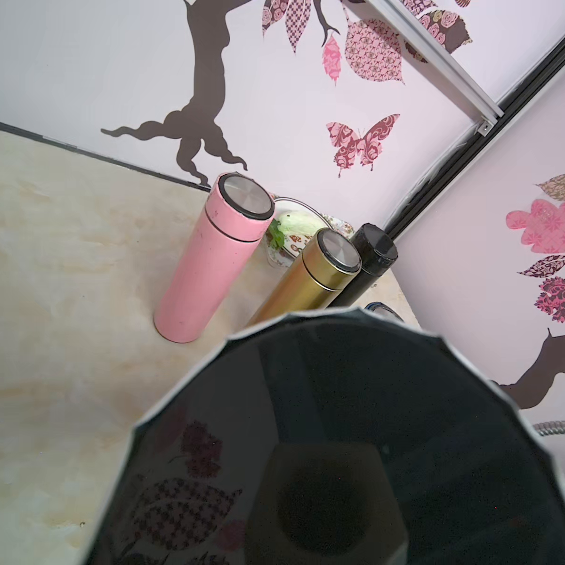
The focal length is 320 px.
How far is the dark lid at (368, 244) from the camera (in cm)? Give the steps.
Actual size ≈ 6.1 cm
Endpoints: (356, 231), (389, 267)
Apparent size = √((389 - 356)² + (267 - 231)²) = 49 px
Depth = focal length × actual size / apparent size = 320 × 6.1 / 49 = 39.8 cm
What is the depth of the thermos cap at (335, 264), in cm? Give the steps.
Actual size ≈ 5.6 cm
Endpoints: (310, 241), (351, 278)
Apparent size = √((351 - 310)² + (278 - 241)²) = 55 px
Depth = focal length × actual size / apparent size = 320 × 5.6 / 55 = 32.6 cm
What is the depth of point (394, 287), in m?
0.84
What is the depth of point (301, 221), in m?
0.66
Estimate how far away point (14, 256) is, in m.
0.36
